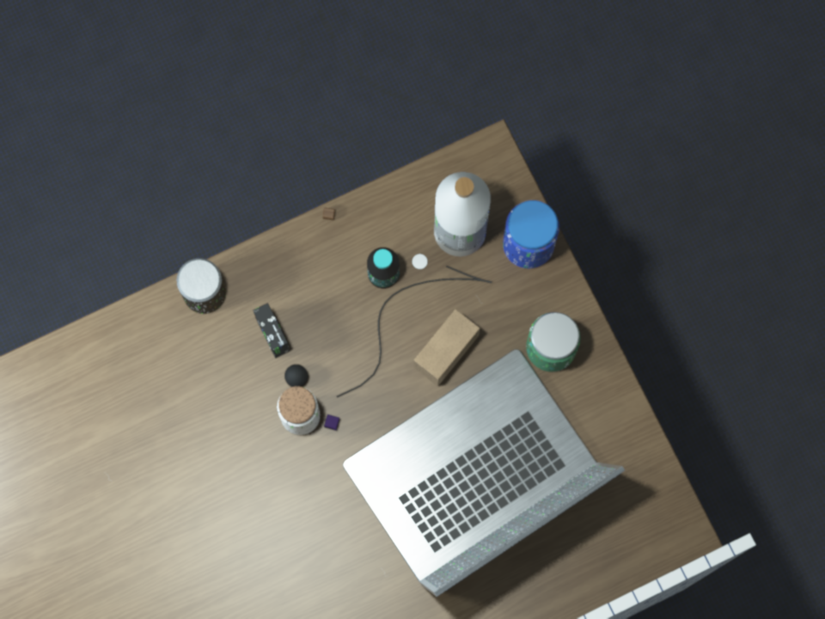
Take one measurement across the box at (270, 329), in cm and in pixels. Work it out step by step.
True size ≈ 8.8 cm
Endpoints: (260, 307), (283, 354)
Size in pixels = √((283 − 260)² + (354 − 307)²) = 52 px
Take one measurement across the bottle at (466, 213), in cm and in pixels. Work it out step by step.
True size ≈ 8.4 cm
Endpoints: (435, 212), (487, 215)
Size in pixels = √((487 − 435)² + (215 − 212)²) = 52 px
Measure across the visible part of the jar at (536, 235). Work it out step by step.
True size ≈ 8.5 cm
Endpoints: (505, 229), (556, 239)
Size in pixels = √((556 − 505)² + (239 − 229)²) = 52 px
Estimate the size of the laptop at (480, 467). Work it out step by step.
True size ≈ 35.5 cm
Endpoints: (386, 531), (563, 413)
Size in pixels = √((563 − 386)² + (531 − 413)²) = 213 px
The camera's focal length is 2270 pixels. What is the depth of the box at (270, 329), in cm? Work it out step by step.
Distance from the camera = focal length × true size ÷ size in pixels = 2270 × 8.8 ÷ 52 = 384.2 cm
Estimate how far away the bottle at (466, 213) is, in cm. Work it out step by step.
Distance from the camera = focal length × true size ÷ size in pixels = 2270 × 8.4 ÷ 52 = 366.7 cm
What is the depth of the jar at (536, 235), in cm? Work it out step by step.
Distance from the camera = focal length × true size ÷ size in pixels = 2270 × 8.5 ÷ 52 = 371.1 cm
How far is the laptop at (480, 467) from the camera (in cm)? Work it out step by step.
Distance from the camera = focal length × true size ÷ size in pixels = 2270 × 35.5 ÷ 213 = 378.3 cm
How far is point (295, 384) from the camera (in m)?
3.799
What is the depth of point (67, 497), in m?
3.793
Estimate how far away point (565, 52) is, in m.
4.718
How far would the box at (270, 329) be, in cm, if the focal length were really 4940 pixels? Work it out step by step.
Distance from the camera = focal length × true size ÷ size in pixels = 4940 × 8.8 ÷ 52 = 836.0 cm
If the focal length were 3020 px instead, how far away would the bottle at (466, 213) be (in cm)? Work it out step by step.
Distance from the camera = focal length × true size ÷ size in pixels = 3020 × 8.4 ÷ 52 = 487.8 cm
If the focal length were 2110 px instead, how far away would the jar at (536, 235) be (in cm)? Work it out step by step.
Distance from the camera = focal length × true size ÷ size in pixels = 2110 × 8.5 ÷ 52 = 344.9 cm
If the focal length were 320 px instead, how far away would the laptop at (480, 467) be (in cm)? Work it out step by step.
Distance from the camera = focal length × true size ÷ size in pixels = 320 × 35.5 ÷ 213 = 53.3 cm
